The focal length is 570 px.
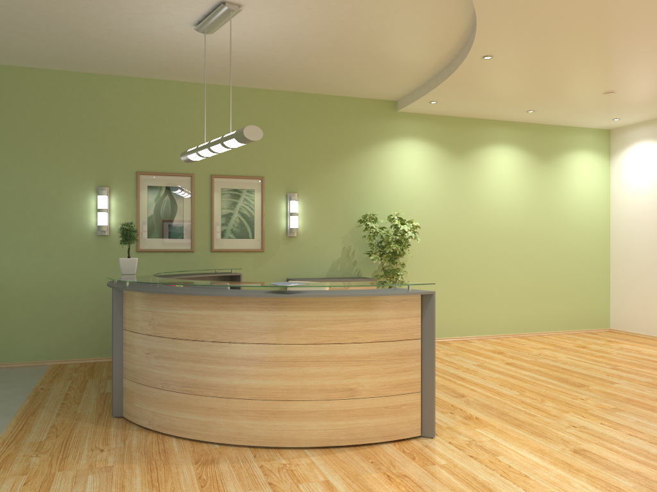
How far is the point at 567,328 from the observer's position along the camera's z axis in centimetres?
915

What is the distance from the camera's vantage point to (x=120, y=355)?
15.2 ft

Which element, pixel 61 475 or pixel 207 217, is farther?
pixel 207 217

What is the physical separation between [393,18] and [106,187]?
3942 millimetres

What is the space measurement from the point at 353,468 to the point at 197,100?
5.26 metres

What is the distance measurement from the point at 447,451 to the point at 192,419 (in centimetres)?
181

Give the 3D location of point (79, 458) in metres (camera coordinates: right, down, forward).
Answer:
(-1.64, 1.41, 3.76)

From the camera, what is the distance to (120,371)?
4.64 meters

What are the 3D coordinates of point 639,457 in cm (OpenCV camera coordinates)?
(206, 141, 378)

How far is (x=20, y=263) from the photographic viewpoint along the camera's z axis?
6623mm

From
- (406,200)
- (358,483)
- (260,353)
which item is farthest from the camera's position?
(406,200)

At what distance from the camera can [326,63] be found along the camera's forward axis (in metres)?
6.49

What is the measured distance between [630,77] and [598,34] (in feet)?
5.39

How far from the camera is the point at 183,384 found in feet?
13.5

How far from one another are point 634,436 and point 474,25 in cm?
376

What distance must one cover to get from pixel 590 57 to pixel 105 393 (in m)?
5.89

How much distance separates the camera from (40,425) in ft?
14.6

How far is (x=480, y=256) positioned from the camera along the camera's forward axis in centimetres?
863

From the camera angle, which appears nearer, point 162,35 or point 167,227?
point 162,35

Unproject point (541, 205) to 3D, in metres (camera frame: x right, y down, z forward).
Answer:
(3.37, -0.64, 8.99)

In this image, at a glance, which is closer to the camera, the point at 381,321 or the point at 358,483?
the point at 358,483

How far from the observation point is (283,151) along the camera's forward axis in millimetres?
7642

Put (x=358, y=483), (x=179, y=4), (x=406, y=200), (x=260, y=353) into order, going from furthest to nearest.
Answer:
1. (x=406, y=200)
2. (x=179, y=4)
3. (x=260, y=353)
4. (x=358, y=483)
